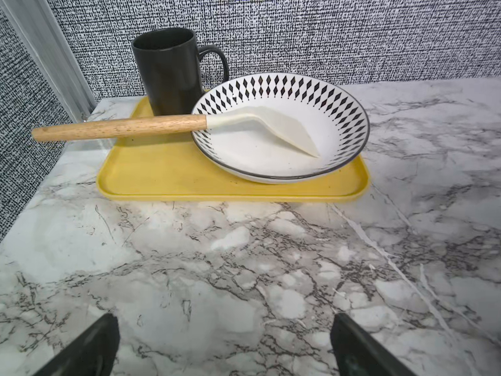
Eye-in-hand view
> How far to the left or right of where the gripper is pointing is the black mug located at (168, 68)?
6.0 cm left
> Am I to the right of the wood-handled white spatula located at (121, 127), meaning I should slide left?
yes
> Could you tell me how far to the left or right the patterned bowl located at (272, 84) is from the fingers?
7.7 cm right
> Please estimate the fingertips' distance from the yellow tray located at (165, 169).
~19.6 cm
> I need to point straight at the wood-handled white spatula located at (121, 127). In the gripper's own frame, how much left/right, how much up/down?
11.3 cm left, then 4.5 cm up
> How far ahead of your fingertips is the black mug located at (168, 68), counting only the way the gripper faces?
~22.9 cm
